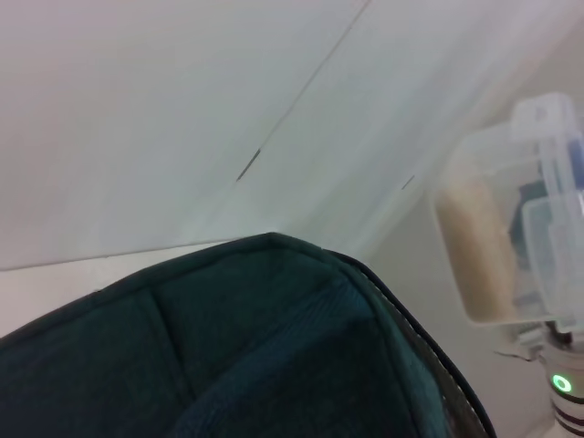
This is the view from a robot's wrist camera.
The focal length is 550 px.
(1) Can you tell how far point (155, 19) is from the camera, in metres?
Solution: 0.363 m.
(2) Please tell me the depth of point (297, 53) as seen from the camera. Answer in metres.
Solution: I'd say 0.522 m.
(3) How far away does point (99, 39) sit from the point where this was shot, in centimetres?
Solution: It's roughly 34.2 cm from the lens.
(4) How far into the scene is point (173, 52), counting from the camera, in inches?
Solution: Roughly 15.7 in from the viewpoint.
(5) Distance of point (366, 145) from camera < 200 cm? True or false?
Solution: True
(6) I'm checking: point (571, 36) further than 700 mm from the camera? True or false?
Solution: True
